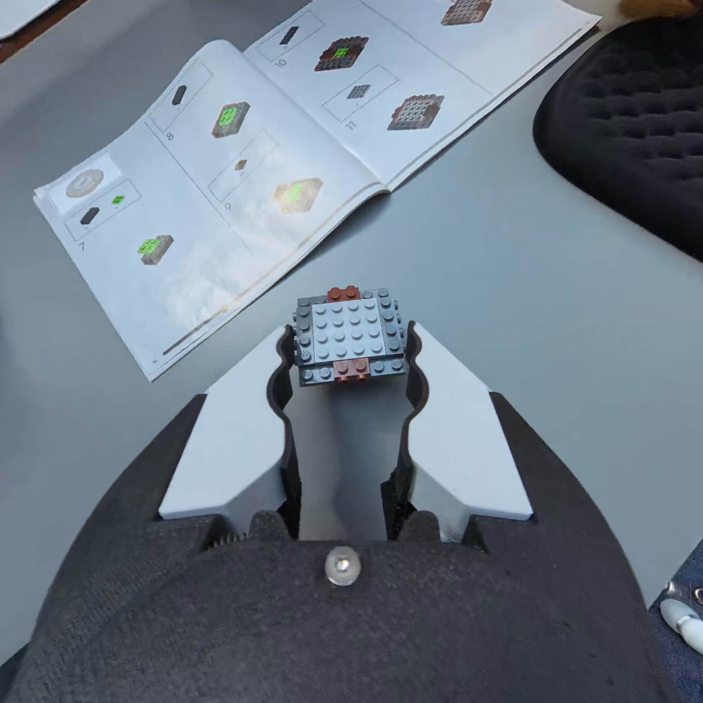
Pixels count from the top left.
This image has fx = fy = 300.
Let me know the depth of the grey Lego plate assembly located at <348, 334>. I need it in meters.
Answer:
0.142 m
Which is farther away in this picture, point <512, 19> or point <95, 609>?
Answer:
point <512, 19>
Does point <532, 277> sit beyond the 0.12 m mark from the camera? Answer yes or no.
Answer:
yes
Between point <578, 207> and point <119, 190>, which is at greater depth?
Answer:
point <119, 190>
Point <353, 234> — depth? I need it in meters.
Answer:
0.197 m
